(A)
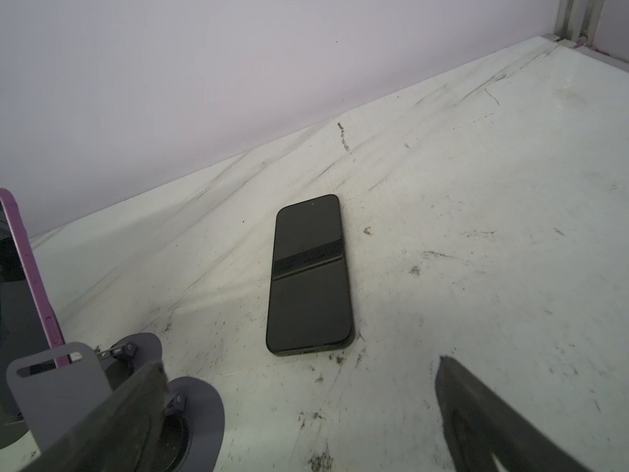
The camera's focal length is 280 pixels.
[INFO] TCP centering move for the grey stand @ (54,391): left: 12.6 centimetres / down: 6.0 centimetres
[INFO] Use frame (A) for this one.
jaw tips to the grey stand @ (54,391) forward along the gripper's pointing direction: 3.4 centimetres
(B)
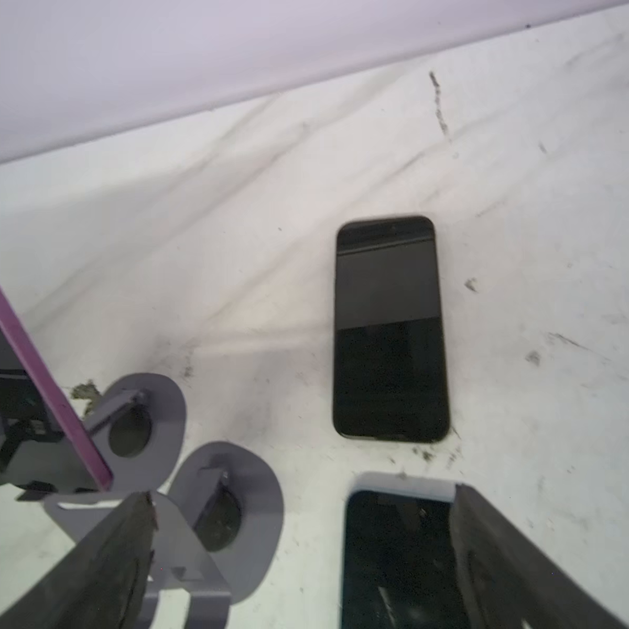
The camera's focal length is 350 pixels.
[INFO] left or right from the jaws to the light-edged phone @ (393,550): right
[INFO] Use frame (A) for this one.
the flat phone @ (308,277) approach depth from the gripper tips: 13.6 centimetres
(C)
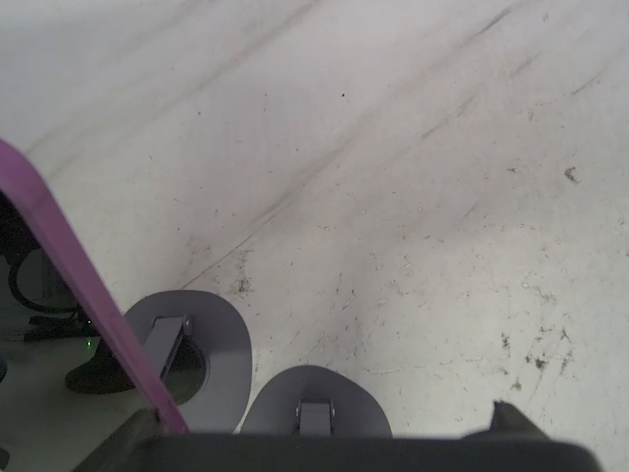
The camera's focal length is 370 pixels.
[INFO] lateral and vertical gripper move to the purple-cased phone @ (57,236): left: 5.0 centimetres / up: 5.1 centimetres
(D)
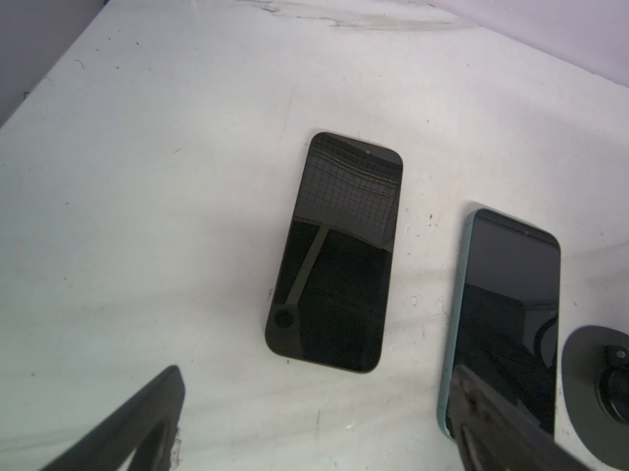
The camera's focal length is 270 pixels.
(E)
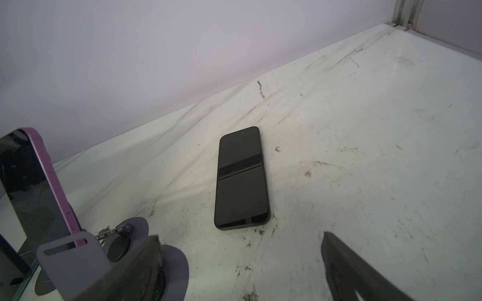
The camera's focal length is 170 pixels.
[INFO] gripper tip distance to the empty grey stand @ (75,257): 13.4 centimetres
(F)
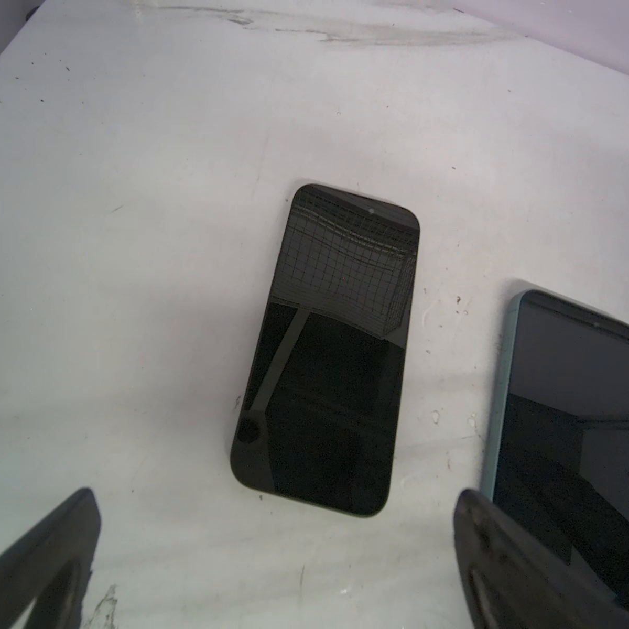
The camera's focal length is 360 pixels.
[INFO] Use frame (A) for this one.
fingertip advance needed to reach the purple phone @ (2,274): 9.3 centimetres
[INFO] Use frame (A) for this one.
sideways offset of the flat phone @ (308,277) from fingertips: right: 1.3 centimetres
